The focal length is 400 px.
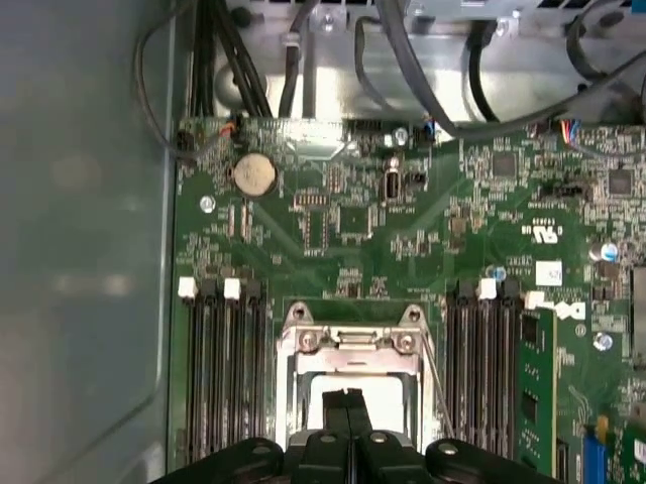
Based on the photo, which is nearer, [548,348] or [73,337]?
[73,337]

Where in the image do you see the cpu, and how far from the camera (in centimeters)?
[382, 395], 18.5 centimeters

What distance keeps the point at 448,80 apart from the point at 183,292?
0.568ft

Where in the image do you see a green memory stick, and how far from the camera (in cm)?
[533,382], 17.4 cm

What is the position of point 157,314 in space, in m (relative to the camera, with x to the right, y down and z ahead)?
(-0.076, 0.032, 0.186)

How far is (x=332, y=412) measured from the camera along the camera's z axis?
137 millimetres

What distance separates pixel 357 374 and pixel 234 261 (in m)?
0.080

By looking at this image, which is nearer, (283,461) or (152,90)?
(283,461)

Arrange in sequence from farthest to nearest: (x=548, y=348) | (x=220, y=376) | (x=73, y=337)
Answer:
(x=220, y=376) → (x=548, y=348) → (x=73, y=337)

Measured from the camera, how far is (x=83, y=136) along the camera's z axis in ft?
0.415

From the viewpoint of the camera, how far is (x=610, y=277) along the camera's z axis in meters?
0.192

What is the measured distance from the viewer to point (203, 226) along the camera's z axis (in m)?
0.197

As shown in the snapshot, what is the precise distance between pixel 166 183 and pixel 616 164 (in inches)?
8.73

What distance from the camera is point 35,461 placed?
10.8cm

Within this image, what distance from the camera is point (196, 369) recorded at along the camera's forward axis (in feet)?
0.631

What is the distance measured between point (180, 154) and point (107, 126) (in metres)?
0.042

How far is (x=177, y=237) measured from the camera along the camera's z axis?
197 mm

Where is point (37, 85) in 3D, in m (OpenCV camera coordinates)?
(-0.075, -0.043, 0.105)

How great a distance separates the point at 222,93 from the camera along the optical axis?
0.706ft
